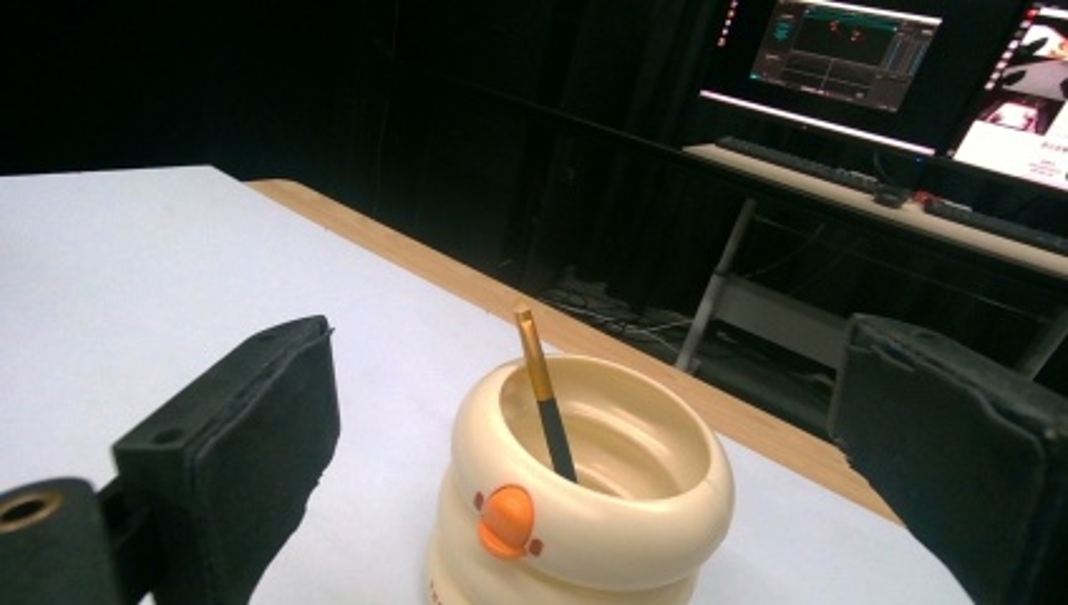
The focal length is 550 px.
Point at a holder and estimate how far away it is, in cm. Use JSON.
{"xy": [593, 502], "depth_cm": 16.0}
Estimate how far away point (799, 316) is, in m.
1.607
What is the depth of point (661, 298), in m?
2.144
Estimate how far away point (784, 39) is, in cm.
138.7
